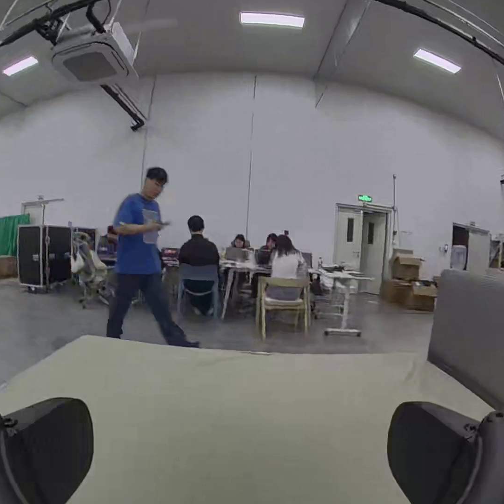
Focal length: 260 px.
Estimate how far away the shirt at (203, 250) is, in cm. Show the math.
Physical size: about 44.2 cm
Edge pixels: (180, 250), (217, 250)
Size in pixels = 217 - 180 = 37 px
Distance = focal length * physical size / size in pixels = 260 * 44.2 / 37 = 310.6 cm
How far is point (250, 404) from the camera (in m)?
0.887
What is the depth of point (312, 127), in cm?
561.4
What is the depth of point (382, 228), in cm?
607.8
